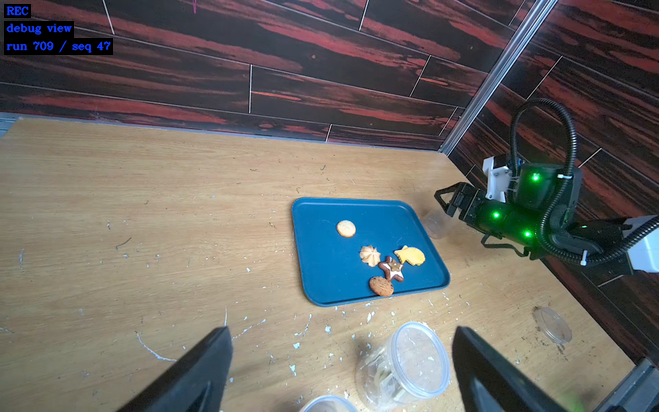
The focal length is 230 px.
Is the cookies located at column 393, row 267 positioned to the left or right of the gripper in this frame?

right

